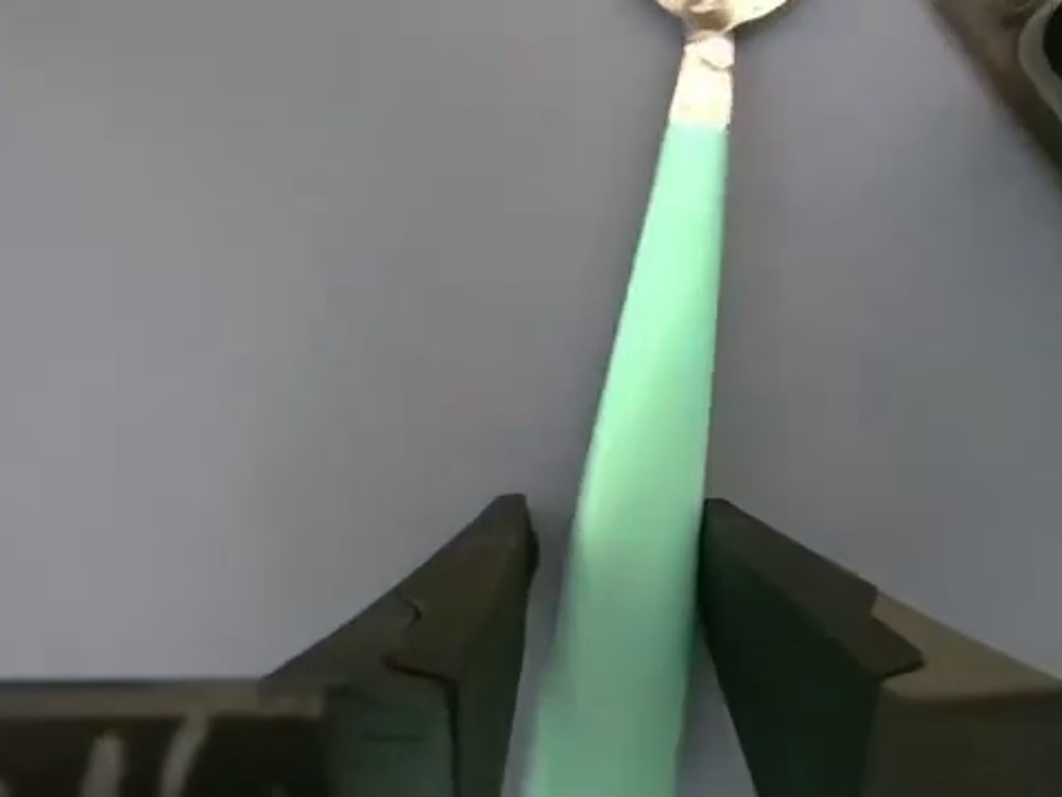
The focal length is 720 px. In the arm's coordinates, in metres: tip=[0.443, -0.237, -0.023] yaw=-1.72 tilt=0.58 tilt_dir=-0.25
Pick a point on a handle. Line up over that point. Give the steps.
Handle: pixel (633, 552)
Where the gripper would land: (611, 530)
Offset right in the picture ~ -0.001 m
Offset up in the picture ~ -0.004 m
Picture right, in the arm's axes = (cos(yaw), sin(yaw)) = (cos(-1.72), sin(-1.72)) = (-0.149, -0.989)
Picture up, in the arm's axes = (-sin(yaw), cos(yaw)) = (0.989, -0.149)
Move = offset right * picture right + offset up * picture up = -0.001 * (-0.149, -0.989) + (-0.004) * (0.989, -0.149) = (-0.004, 0.002) m
New position = tip + move = (0.443, -0.237) + (-0.004, 0.002) = (0.439, -0.235) m
Length of the move = sqrt((-0.004)**2 + 0.002**2) = 0.004 m
Lined up to begin with (within 0.02 m)? 0.004 < 0.02, so yes
